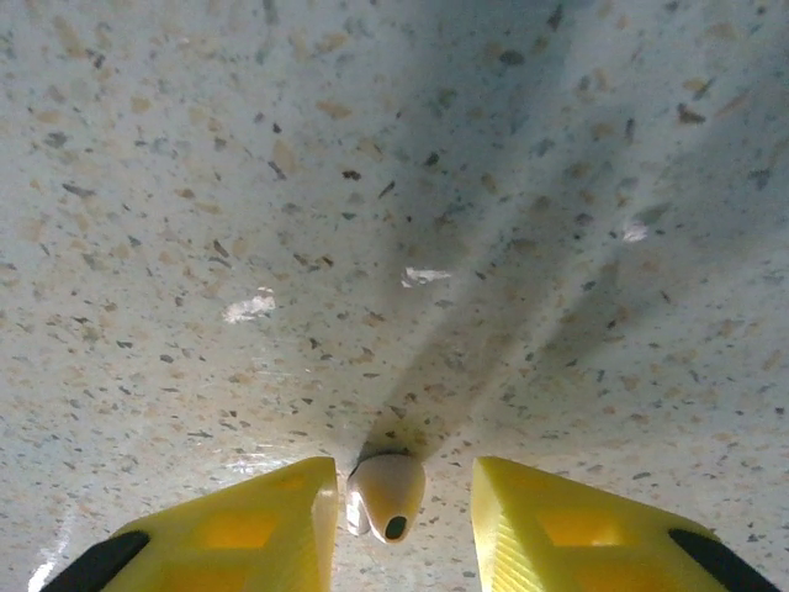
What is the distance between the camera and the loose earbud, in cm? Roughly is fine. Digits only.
9

